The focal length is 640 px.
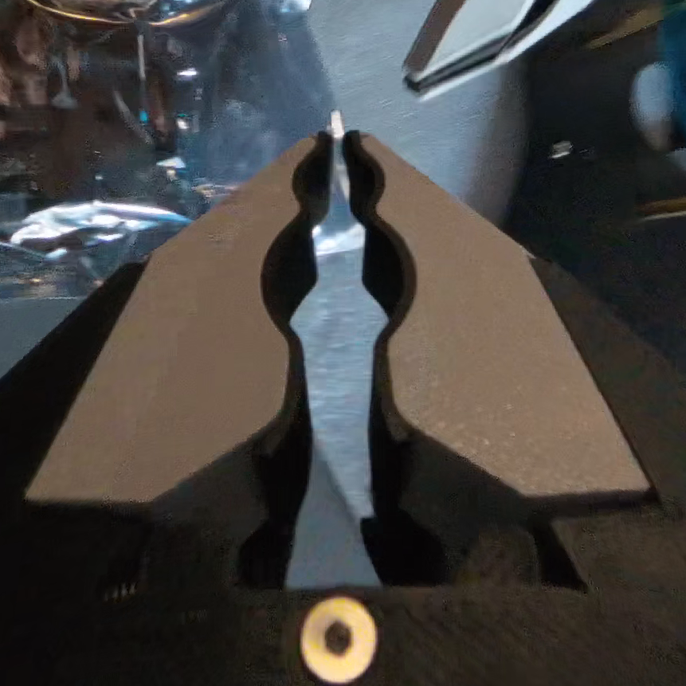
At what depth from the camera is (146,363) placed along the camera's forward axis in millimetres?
82

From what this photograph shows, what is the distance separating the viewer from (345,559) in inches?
7.73

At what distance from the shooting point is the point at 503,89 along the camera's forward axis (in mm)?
218

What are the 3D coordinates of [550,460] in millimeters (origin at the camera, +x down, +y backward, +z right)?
(11, -72, 22)

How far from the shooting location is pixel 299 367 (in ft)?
0.27

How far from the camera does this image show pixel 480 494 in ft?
0.23

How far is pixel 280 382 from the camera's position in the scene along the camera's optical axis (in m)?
0.08

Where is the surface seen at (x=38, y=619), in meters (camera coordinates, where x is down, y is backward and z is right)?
(0.022, -0.062, -0.026)

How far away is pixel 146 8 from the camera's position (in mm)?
129

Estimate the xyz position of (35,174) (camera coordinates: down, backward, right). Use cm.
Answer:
(-3.5, -12.6, -6.2)

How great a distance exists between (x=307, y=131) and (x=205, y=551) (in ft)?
0.36

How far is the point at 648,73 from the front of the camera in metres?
0.25

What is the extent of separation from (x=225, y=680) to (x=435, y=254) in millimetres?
60

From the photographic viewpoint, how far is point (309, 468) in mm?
186
